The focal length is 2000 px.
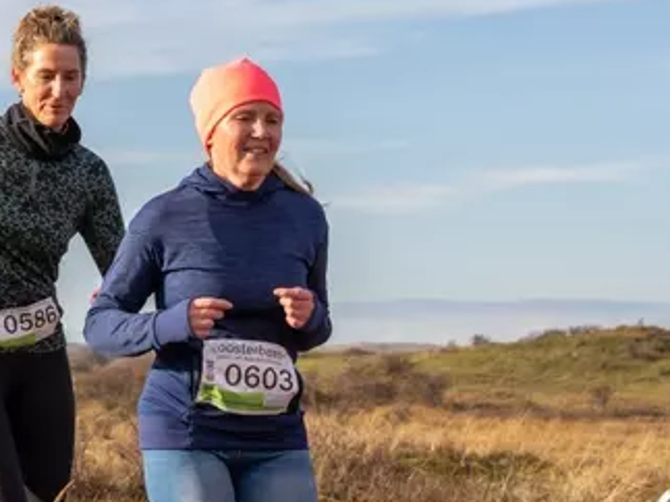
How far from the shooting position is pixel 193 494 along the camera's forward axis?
506 cm

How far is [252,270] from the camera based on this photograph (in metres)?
5.27

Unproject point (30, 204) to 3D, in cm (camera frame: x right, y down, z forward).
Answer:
(-98, -15, 639)

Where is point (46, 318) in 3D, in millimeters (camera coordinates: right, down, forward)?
(-928, 217, 6394)

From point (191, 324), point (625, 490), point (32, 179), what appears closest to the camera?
point (191, 324)

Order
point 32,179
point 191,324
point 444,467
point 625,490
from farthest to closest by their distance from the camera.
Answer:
point 444,467
point 625,490
point 32,179
point 191,324

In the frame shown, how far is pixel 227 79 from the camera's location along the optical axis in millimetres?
5324

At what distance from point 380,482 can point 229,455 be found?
37.4 ft

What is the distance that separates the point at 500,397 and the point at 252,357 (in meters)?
46.1

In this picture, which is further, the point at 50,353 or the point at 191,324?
the point at 50,353

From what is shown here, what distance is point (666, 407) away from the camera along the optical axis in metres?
49.1

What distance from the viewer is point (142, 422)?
5224mm

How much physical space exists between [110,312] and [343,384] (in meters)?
40.2

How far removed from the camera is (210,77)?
5.37 m

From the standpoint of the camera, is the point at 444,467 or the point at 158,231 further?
the point at 444,467

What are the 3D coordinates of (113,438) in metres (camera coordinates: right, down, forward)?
(-2.04, 1.72, 18.25)

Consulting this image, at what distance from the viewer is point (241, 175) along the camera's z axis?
17.5 ft

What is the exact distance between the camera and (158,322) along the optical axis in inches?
204

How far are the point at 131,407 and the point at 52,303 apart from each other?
21646 millimetres

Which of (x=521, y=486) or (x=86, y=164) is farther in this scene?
(x=521, y=486)

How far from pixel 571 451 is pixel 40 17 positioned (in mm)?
18670

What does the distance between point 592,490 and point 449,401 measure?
3055cm

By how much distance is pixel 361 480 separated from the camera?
16691 mm
